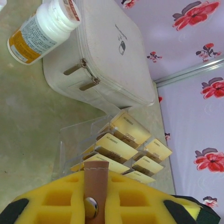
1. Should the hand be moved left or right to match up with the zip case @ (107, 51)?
Right.
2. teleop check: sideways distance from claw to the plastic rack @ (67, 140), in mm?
Left by 44 mm.
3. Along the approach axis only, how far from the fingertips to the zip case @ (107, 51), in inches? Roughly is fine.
9 in.
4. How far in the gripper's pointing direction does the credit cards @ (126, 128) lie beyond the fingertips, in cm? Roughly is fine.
15 cm.
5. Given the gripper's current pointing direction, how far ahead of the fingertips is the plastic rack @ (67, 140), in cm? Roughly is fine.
16 cm.
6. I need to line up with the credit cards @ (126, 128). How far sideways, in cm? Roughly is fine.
Right by 4 cm.
